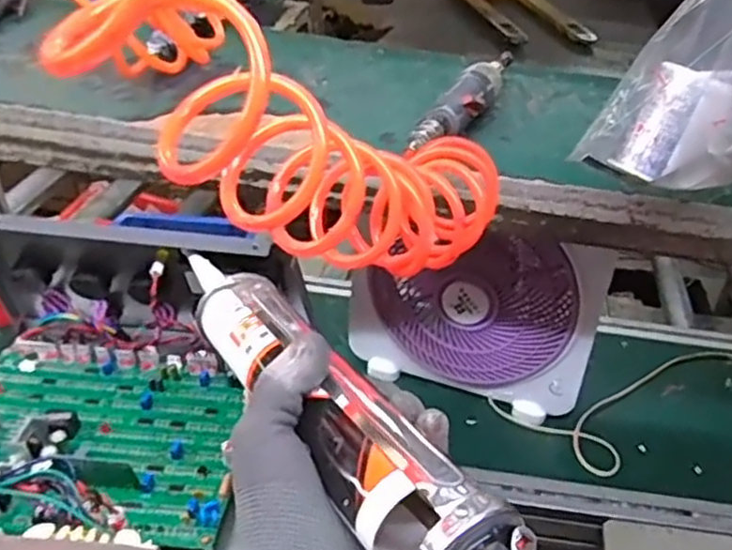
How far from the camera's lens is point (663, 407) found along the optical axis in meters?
0.92

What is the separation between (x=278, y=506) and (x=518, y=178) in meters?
0.38

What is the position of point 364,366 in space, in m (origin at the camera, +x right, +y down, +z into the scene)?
(0.005, 0.129, 0.969)

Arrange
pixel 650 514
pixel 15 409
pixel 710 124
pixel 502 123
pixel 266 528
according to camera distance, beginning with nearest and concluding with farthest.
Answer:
pixel 266 528, pixel 710 124, pixel 15 409, pixel 502 123, pixel 650 514

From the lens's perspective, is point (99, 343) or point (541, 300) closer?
point (99, 343)

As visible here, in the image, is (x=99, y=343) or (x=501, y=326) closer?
(x=99, y=343)

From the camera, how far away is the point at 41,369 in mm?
580

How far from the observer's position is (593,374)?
933 millimetres

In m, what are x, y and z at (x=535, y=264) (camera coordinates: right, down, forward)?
(0.198, -0.012, 0.775)

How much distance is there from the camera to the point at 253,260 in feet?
1.70

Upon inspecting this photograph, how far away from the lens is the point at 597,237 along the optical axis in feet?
2.01

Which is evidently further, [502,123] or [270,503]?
[502,123]

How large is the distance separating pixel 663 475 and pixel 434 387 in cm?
31.8

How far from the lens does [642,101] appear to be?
0.47 meters

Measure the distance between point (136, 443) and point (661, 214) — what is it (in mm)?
462

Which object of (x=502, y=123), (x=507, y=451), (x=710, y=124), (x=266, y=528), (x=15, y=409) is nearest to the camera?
(x=266, y=528)

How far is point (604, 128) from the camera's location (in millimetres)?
482

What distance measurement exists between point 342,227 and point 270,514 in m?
0.15

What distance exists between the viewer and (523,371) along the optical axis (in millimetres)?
872

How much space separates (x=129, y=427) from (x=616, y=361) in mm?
690

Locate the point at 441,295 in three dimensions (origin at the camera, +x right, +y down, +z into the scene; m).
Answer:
(0.097, 0.026, 0.837)

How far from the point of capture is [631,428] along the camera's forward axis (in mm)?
885

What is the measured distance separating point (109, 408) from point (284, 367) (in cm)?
26.1
